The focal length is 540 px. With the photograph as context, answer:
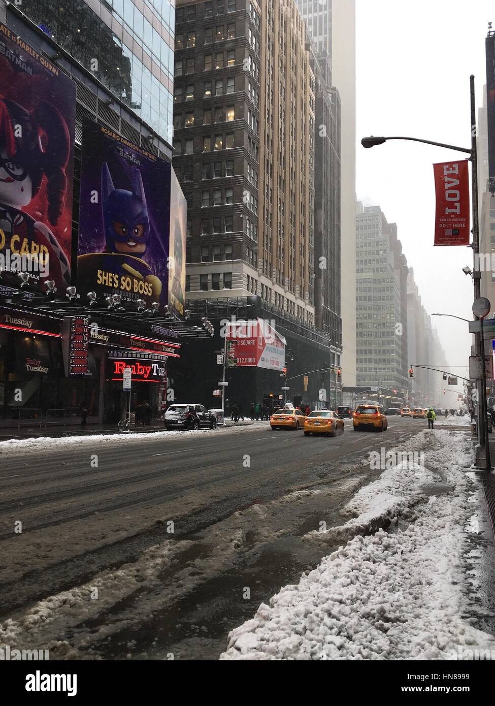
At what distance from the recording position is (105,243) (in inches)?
1407

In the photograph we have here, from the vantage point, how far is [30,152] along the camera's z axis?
2884cm

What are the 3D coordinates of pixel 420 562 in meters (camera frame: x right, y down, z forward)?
(1.89, 2.29, 5.88)

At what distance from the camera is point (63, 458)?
16859 millimetres

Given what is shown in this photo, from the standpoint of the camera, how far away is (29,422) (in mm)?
31016

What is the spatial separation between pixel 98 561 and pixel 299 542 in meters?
2.51

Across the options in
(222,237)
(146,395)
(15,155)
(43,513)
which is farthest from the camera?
(222,237)

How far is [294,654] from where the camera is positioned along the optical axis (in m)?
3.62

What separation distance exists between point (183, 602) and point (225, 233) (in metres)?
64.0

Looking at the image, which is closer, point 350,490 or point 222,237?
point 350,490

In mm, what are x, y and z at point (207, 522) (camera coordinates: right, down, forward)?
(-591, 2497, 7941)

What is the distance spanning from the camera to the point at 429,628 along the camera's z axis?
4.09 metres

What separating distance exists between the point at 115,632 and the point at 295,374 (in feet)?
249

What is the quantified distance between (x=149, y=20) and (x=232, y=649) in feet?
169

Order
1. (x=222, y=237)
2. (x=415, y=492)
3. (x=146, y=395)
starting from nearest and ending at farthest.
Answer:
(x=415, y=492)
(x=146, y=395)
(x=222, y=237)

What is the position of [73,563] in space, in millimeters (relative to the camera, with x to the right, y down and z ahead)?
(-1872, 2263, 5805)

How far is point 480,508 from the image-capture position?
360 inches

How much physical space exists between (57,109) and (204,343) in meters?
39.0

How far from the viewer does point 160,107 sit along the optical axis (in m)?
47.1

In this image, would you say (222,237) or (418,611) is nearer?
(418,611)

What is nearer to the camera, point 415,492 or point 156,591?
point 156,591

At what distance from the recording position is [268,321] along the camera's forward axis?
66.4m

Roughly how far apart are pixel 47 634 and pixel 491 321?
13.5 metres
